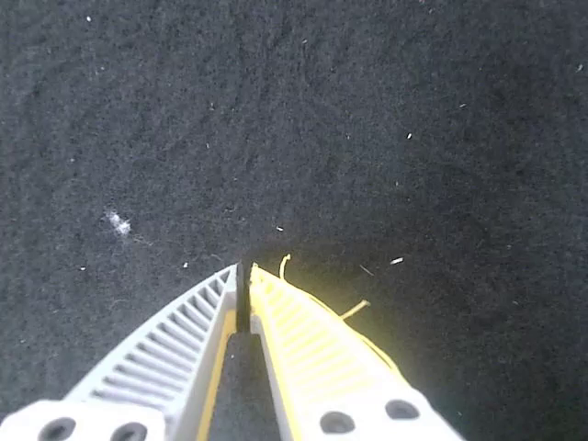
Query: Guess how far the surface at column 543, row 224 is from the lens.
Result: The surface at column 543, row 224 sits about 13.3 centimeters away.
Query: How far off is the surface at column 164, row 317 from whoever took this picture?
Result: It's roughly 10.0 centimeters from the lens.
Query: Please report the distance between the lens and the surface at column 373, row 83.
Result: 13.8 centimeters.
